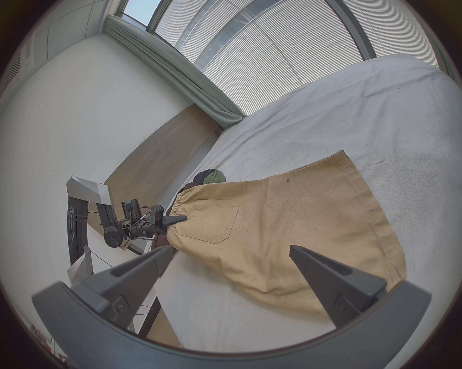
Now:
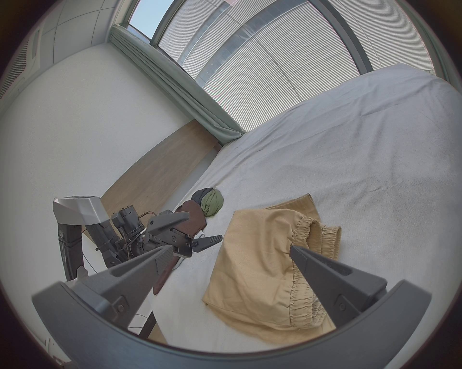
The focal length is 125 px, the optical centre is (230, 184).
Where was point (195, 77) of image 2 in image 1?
[193, 62]
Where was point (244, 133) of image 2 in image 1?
[245, 117]
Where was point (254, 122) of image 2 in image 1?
[255, 106]
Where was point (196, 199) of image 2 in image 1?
[198, 180]
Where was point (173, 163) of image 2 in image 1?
[174, 148]
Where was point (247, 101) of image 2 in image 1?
[248, 85]
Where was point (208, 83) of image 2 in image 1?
[207, 68]
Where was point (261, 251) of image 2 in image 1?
[266, 222]
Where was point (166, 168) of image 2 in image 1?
[166, 153]
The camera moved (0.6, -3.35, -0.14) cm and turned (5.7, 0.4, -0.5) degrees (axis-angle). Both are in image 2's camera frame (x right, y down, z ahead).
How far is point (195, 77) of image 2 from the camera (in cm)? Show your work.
In image 1: (193, 62)
Lens distortion: too large to triangulate
Depth by eye ≈ 101.3 cm
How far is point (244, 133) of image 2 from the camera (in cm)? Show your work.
In image 1: (245, 117)
Lens distortion: too large to triangulate
Depth by eye ≈ 126.4 cm
